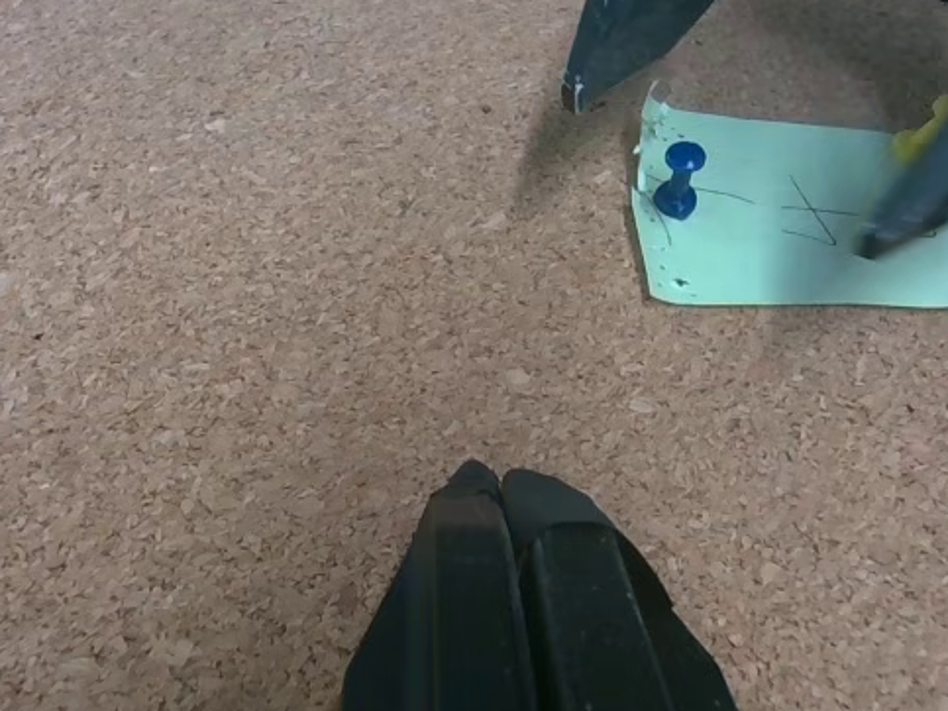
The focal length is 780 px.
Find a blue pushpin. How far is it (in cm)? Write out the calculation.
Position in the image: (674, 199)
Edges: (671, 216), (687, 141)
Span in pixels = sqrt((687 - 671)^2 + (216 - 141)^2) = 77 px
True span: about 1.3 cm
Depth = focal length * true span / span in pixels = 780 * 1.3 / 77 = 13.2 cm
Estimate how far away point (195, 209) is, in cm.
14.1
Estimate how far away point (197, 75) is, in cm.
16.6
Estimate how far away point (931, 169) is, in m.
0.101
